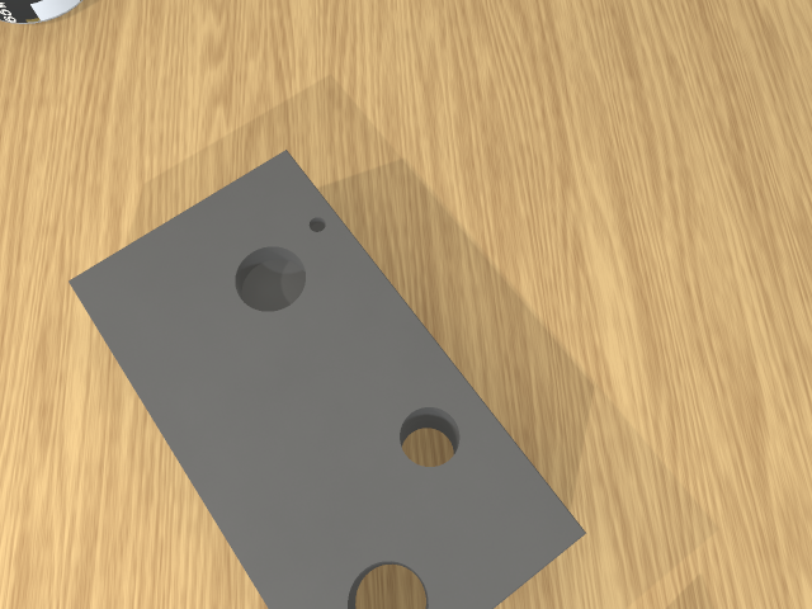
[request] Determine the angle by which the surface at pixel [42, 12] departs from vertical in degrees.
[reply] 1
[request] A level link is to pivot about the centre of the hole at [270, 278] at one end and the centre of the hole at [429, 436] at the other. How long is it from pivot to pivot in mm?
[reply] 95
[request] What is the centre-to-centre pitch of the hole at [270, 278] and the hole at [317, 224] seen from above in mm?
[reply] 32
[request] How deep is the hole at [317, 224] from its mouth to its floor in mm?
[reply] 5
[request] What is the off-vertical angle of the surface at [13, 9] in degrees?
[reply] 0
